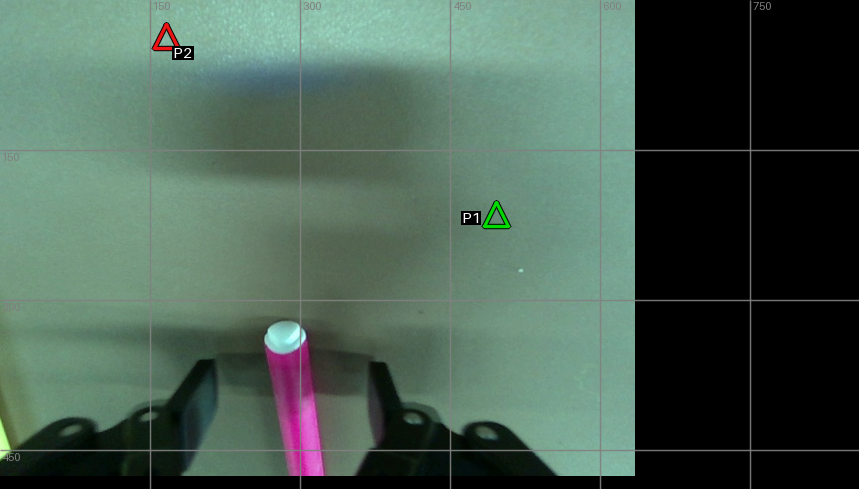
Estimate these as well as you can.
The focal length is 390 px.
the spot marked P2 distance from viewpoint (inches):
4.4
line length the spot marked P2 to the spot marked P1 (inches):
4.6
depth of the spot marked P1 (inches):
5.1
